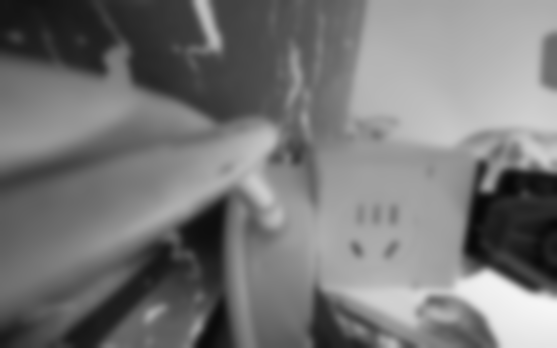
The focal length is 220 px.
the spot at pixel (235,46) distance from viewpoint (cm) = 9
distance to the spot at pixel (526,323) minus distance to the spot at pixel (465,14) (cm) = 11
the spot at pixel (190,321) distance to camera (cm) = 11
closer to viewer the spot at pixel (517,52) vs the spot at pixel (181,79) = spot at pixel (181,79)
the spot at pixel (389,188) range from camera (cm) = 9
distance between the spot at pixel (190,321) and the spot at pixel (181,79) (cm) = 11
